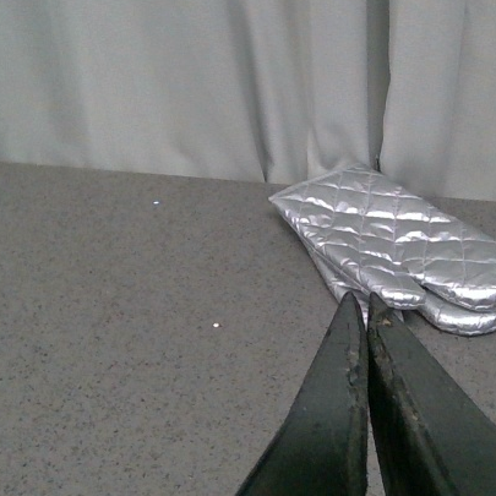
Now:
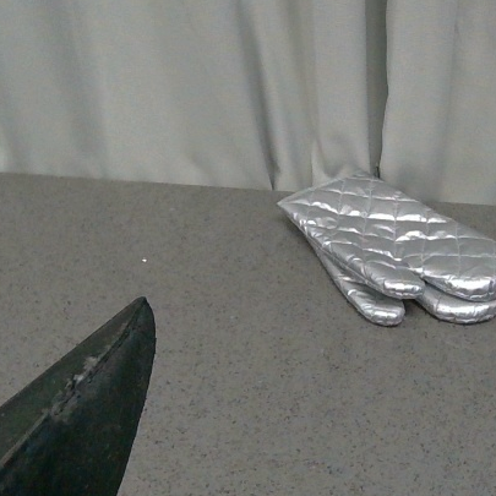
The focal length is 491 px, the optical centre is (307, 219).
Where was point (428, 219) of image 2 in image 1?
[430, 218]
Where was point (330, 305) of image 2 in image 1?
[322, 312]
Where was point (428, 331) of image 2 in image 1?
[428, 343]
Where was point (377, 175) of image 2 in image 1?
[377, 169]
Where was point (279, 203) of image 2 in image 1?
[271, 199]
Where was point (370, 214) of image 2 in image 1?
[368, 212]
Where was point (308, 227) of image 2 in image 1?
[300, 225]
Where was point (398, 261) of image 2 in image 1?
[397, 265]
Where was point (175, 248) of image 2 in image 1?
[158, 246]
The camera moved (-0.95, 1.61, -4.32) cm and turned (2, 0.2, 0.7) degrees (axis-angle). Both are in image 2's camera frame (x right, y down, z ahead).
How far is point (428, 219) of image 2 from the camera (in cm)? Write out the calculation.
In image 1: (430, 218)
Lens distortion: small
Without the rotation = (430, 218) rotated by (-2, -0.2, -0.7) degrees = (428, 234)
Disparity in y = 234 - 219 = 15 px
Pixels from centre = 234 - 219 = 15 px
Depth = (focal length * move down - pixels from centre * move ahead) / disparity = (491 * 1.61 - 15 * (-4.32)) / 15 = (790.51 - (-64.8)) / 15 = 855.31 / 15 = 57.0 cm
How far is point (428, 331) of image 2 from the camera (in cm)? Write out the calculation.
In image 1: (428, 343)
Lens distortion: small
Without the rotation = (428, 343) rotated by (-2, -0.2, -0.7) degrees = (429, 360)
Disparity in y = 360 - 331 = 29 px
Pixels from centre = 360 - 219 = 141 px
Depth = (focal length * move down - pixels from centre * move ahead) / disparity = (491 * 1.61 - 141 * (-4.32)) / 29 = (790.51 - (-609.12)) / 29 = 1399.63 / 29 = 48.3 cm
